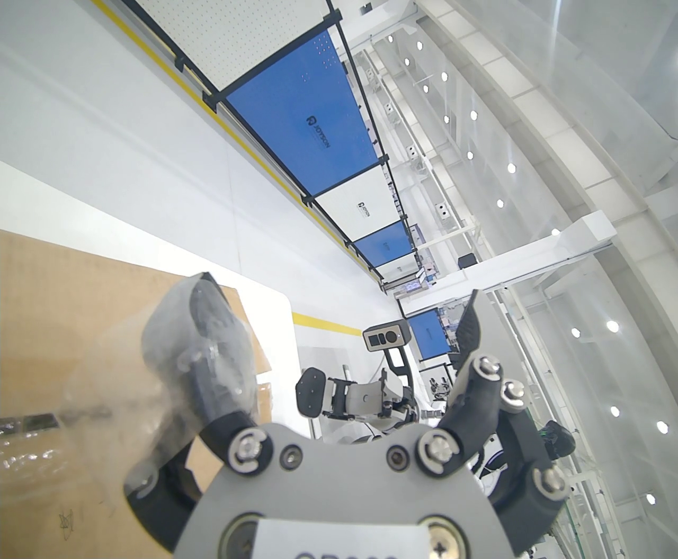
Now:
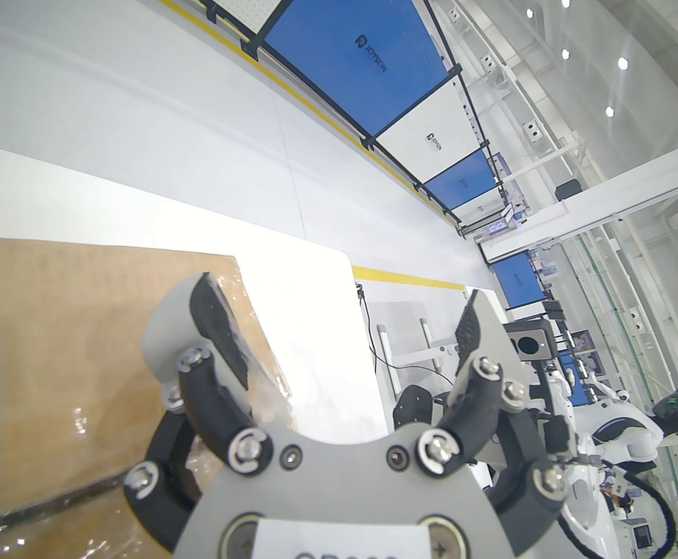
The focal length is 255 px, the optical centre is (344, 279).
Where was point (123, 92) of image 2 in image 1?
[81, 117]
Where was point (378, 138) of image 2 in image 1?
[317, 198]
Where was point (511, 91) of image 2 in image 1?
[428, 177]
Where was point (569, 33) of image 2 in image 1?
[474, 139]
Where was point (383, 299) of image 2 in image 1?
[310, 344]
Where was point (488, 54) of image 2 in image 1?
[412, 145]
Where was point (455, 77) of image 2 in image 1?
[383, 163]
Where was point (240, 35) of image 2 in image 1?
[203, 87]
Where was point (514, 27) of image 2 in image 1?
[434, 128]
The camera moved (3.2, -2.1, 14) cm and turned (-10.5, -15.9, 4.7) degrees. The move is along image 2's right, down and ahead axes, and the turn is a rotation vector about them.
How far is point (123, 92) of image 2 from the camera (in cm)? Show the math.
Same point in image 1: (81, 117)
Lens distortion: too large to triangulate
Depth ≈ 93.2 cm
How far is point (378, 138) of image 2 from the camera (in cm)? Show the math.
Same point in image 1: (317, 198)
Lens distortion: small
With the camera's turn undone = (317, 198) rotated by (10.5, 15.9, -4.7) degrees = (380, 142)
Disparity in y = 142 - 138 = 4 px, too small to triangulate
Depth ≈ 278.2 cm
